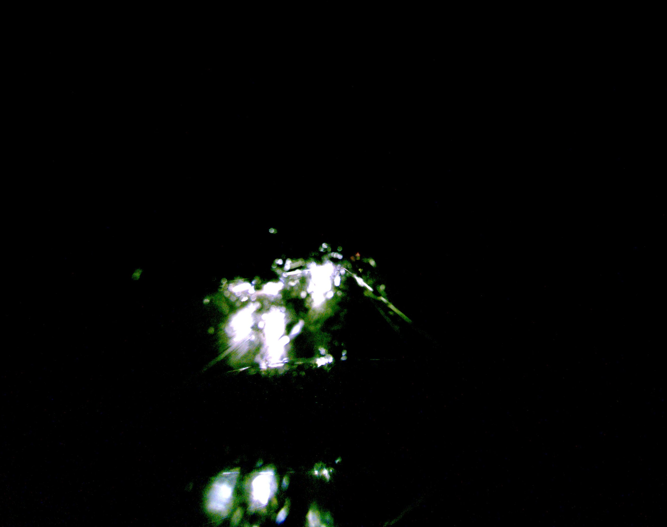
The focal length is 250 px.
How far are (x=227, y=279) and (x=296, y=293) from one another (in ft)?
13.8

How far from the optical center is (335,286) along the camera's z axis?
1726cm

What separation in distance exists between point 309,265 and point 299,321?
4527 centimetres

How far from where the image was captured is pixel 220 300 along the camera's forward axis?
36.8 feet

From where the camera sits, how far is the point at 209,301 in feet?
35.5

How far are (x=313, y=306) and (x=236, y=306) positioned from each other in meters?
2.95

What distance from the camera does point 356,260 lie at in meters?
44.7

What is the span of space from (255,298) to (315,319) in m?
4.87

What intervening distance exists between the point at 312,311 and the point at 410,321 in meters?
3.20

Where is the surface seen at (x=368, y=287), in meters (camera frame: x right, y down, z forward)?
(1.86, 1.55, 15.40)

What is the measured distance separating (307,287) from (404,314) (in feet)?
32.7

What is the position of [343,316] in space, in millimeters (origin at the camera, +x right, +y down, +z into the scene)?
(153, 1530, 7082)

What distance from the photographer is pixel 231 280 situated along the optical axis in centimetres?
1414

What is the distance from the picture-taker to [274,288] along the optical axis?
10.9 metres

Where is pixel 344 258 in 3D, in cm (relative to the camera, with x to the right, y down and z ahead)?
(120, -61, 4482)

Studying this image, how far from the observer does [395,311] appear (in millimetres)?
7767

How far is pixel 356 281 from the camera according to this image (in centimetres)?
2118

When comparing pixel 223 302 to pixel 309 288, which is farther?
pixel 309 288

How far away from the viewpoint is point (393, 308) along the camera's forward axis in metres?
8.04
